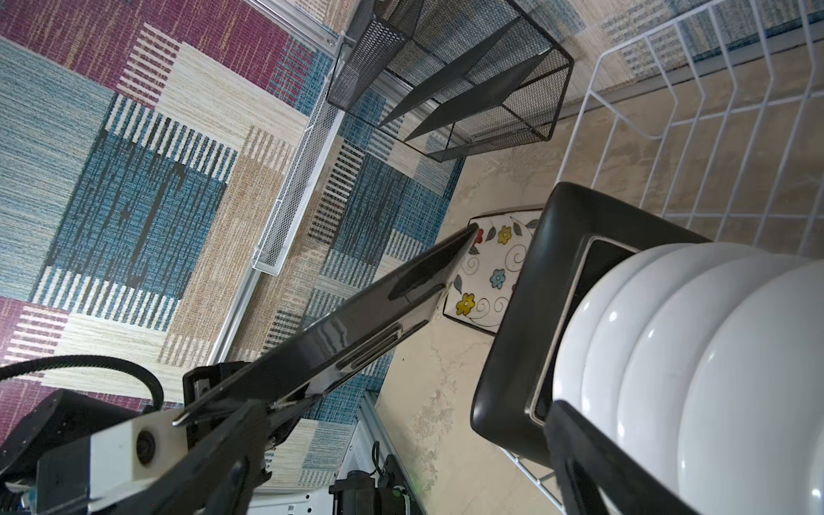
**With x growing to the right, is centre_x minus the plate seen at column 751, row 435's x greater than zero?**
no

**Is less or more of the dish rack seen at column 748, row 199 found on the photo's left half than on its right half?**
less

